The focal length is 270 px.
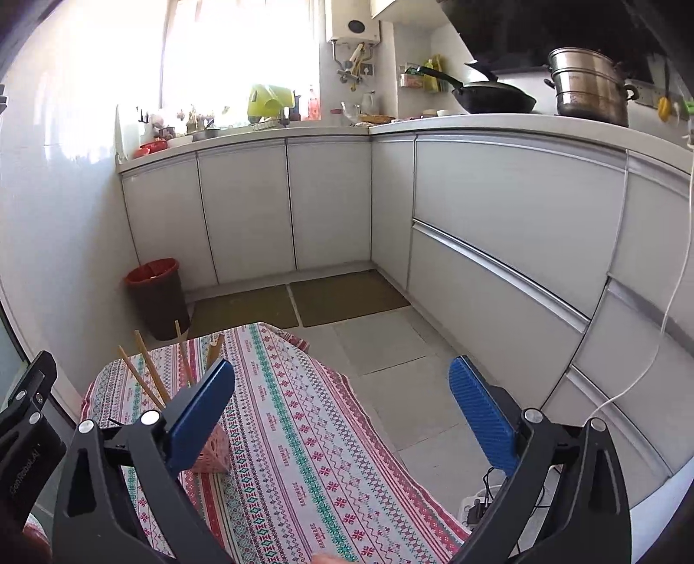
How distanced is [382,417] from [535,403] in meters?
0.426

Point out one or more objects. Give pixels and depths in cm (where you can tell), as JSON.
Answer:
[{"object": "power strip", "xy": [477, 506]}, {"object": "holder", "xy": [215, 451], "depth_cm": 29.0}, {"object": "cloth", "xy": [304, 434], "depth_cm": 38.4}]

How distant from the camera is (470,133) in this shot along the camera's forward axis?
1.869ft

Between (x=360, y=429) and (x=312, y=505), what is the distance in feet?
0.501

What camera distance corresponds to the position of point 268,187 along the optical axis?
1.101m

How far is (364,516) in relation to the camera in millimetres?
256

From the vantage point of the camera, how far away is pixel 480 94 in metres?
0.637

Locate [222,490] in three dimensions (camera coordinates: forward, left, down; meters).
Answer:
(0.279, 0.178, 0.301)

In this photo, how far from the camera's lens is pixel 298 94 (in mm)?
1405

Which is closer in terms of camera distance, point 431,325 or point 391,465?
point 391,465

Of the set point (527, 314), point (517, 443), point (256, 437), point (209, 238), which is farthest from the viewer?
point (209, 238)

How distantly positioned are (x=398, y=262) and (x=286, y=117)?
111.8 centimetres

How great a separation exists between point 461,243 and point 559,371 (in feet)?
1.497

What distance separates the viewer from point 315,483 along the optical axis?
12.06 inches

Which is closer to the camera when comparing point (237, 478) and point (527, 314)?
point (237, 478)

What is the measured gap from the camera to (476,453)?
539 mm

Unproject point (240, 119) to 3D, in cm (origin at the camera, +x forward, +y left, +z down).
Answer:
(137.7, 65.5, -106.7)

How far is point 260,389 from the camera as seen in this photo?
18.47 inches
